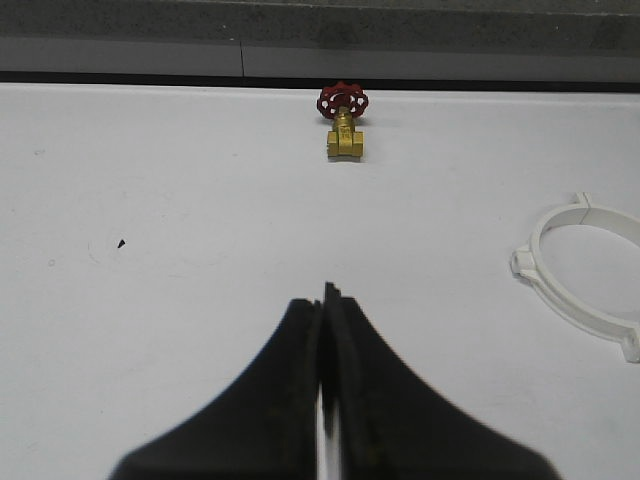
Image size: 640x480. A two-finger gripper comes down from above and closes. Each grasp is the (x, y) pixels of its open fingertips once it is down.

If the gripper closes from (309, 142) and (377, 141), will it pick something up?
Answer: Yes

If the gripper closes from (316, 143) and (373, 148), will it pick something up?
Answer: Yes

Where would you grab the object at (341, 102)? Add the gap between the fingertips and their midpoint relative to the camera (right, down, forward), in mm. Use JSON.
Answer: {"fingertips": [[310, 137], [370, 136]], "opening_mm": 61, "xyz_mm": [20, -81, 493]}

